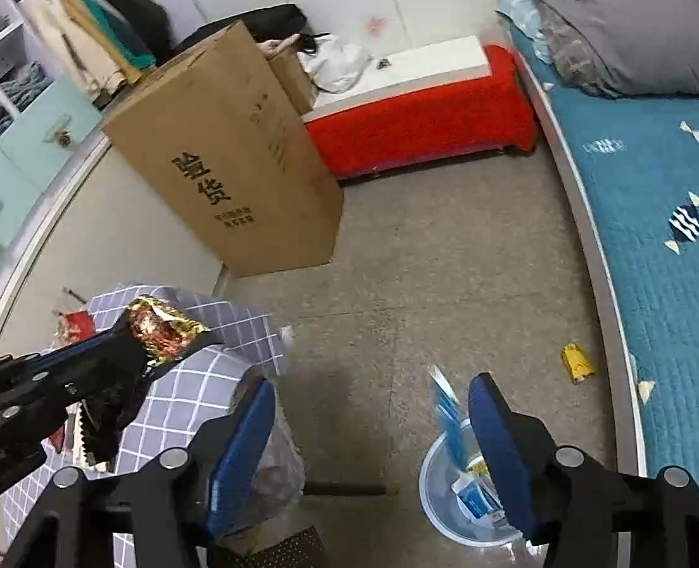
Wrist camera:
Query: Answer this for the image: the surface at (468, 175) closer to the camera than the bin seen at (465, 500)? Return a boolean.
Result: False
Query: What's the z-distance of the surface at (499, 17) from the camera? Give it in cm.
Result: Approx. 115.6 cm.
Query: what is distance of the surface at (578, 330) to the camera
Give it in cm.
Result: Approx. 89.2 cm.
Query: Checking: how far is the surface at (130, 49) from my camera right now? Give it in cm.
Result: Approx. 99.2 cm.
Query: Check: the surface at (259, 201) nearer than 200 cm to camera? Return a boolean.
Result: True
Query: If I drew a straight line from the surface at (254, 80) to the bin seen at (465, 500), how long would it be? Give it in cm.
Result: Approx. 124.7 cm.
